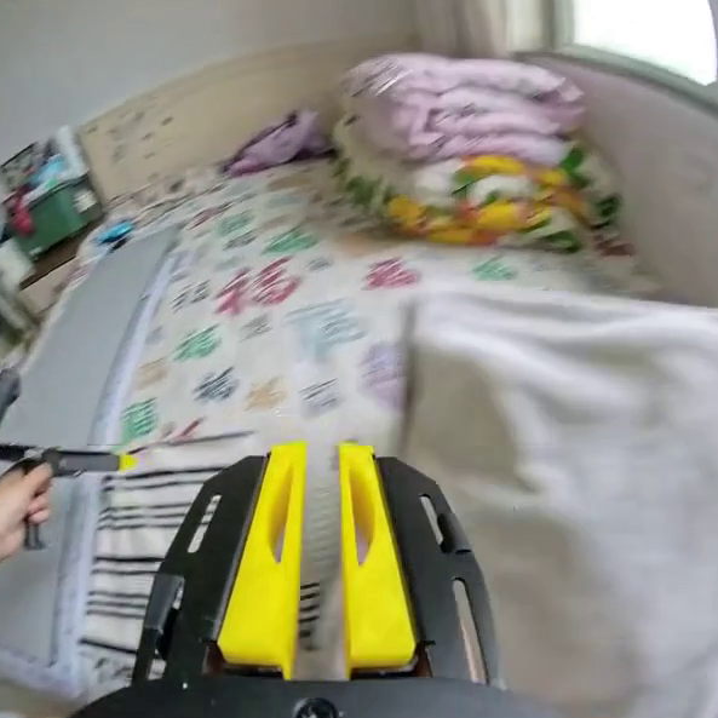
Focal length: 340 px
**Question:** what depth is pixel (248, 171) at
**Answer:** 162.6 cm.

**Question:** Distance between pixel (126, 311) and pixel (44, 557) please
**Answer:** 80.7 cm.

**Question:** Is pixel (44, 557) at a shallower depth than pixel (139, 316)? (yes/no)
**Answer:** Yes.

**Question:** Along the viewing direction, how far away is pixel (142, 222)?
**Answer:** 146.9 cm.

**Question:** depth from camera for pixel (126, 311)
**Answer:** 99.7 cm.

